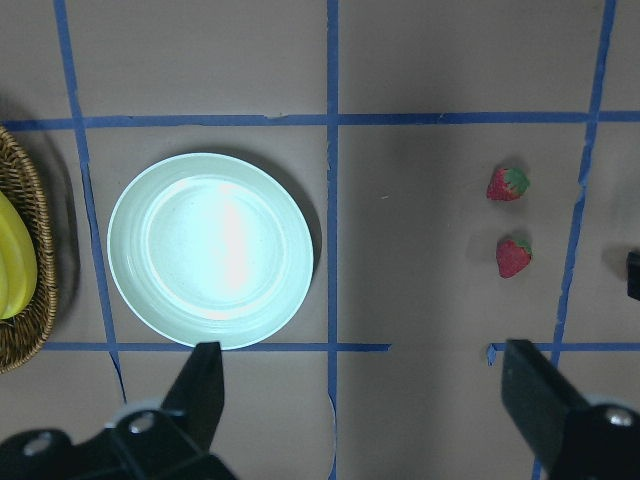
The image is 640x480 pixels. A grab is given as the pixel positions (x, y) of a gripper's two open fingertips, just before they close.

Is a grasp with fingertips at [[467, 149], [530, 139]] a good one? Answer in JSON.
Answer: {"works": false, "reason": "misses"}

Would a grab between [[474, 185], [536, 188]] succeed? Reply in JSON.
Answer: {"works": true}

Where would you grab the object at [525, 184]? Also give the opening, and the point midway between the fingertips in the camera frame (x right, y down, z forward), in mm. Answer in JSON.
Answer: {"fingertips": [[500, 156], [508, 206]], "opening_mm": 49, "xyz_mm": [163, -52, 434]}

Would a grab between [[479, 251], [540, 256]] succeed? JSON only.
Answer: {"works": true}

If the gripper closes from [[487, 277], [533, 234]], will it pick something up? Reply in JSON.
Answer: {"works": true}

